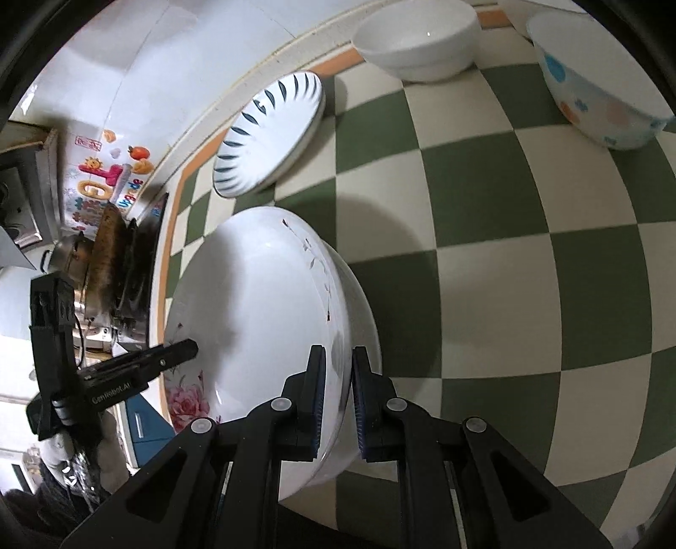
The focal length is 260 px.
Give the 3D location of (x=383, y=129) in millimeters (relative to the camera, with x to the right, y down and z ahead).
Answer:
(40, -133, 191)

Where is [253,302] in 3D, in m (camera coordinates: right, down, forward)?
(-0.067, 0.013, 0.203)

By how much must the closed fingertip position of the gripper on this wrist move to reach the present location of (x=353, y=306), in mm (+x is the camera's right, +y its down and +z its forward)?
(8, -26, 6)

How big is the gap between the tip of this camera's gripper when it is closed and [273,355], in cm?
7.6

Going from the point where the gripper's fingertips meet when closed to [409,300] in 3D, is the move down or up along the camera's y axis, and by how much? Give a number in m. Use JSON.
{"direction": "up", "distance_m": 0.027}

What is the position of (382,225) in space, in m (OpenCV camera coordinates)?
(0.032, -0.043, 0.180)

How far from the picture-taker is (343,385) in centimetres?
10.5

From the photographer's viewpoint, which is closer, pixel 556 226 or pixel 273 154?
pixel 556 226

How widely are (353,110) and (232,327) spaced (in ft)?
0.770

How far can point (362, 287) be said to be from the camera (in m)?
0.183

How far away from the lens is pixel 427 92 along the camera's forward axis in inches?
6.68

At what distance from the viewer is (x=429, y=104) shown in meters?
0.169

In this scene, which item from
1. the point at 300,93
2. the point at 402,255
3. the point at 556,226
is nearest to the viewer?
the point at 556,226

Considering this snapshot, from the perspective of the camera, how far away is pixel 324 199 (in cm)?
21.6

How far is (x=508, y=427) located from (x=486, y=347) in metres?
0.054

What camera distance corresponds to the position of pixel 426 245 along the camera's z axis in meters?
0.159

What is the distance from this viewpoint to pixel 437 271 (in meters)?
0.154

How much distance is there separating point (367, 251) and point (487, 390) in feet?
0.405

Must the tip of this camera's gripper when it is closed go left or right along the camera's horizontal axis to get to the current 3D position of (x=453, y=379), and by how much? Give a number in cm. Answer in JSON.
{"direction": "right", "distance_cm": 6.9}

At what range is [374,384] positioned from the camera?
89mm

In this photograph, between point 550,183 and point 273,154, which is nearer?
point 550,183

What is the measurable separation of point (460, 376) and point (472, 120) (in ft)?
0.595

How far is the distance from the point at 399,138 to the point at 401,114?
0.029 meters

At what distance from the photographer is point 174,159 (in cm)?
47.4

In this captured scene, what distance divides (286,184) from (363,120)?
100mm

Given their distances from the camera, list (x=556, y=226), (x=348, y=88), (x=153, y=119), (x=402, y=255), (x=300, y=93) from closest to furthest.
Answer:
(x=556, y=226), (x=402, y=255), (x=348, y=88), (x=300, y=93), (x=153, y=119)
